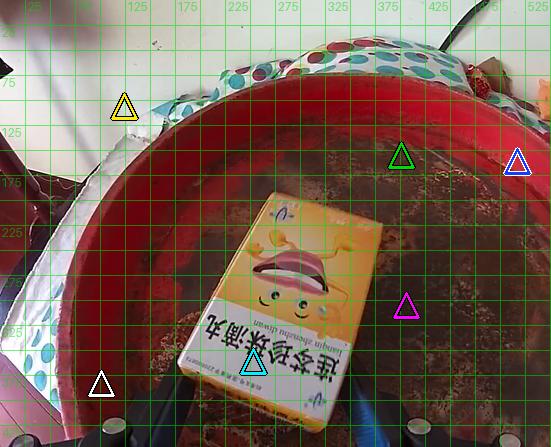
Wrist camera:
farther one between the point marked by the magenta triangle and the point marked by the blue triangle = The point marked by the blue triangle
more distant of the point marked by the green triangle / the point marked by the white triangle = The point marked by the green triangle
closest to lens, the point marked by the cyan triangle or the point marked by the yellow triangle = The point marked by the cyan triangle
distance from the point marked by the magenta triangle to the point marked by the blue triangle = 6.5 inches
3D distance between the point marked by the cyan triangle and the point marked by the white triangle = 2.7 inches
